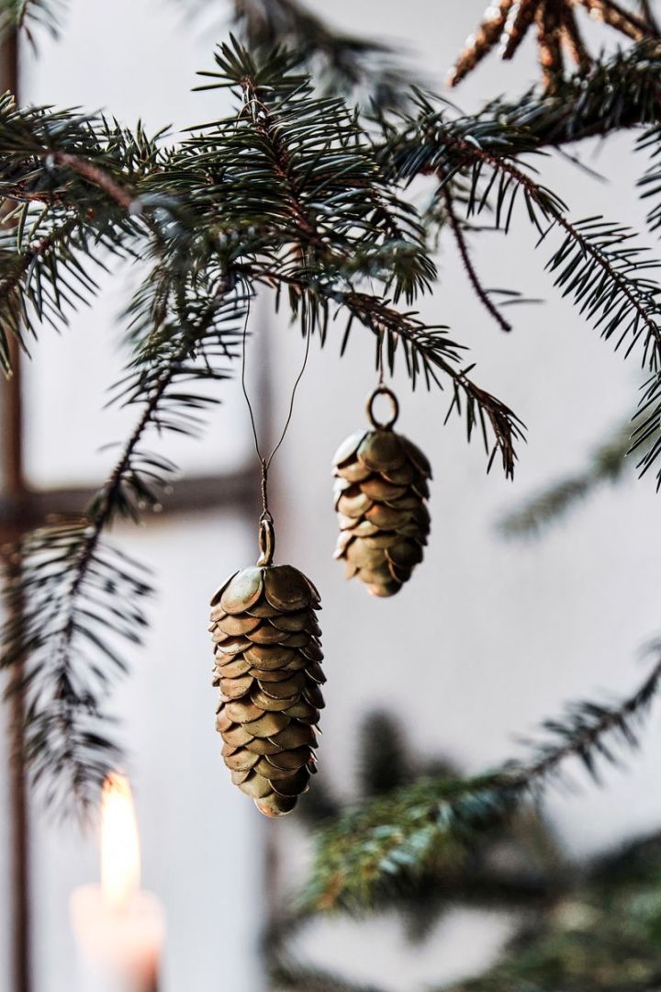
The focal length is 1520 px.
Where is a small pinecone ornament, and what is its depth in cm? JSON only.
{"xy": [270, 679], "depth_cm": 43.4}
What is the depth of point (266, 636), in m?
0.43
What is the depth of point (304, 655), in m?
0.44
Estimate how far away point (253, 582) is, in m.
0.44
